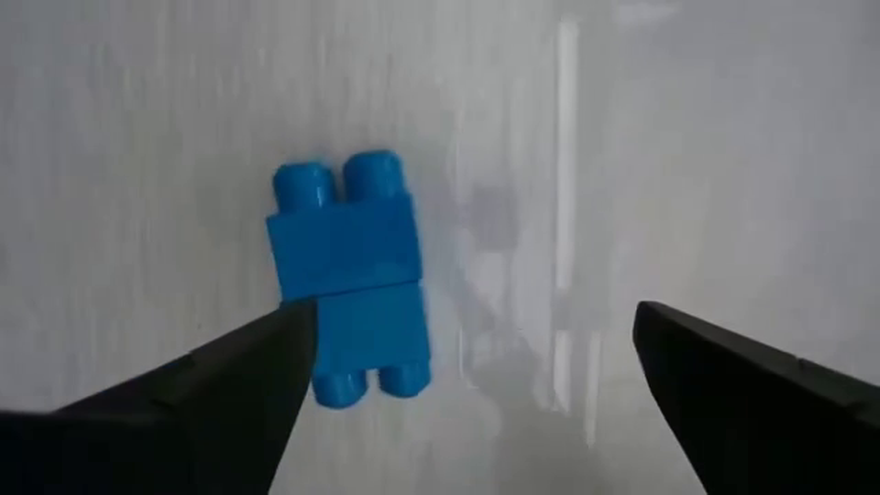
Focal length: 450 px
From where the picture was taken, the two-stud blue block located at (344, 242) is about twenty centimetres away.
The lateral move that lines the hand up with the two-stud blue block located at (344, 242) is five centimetres to the left.
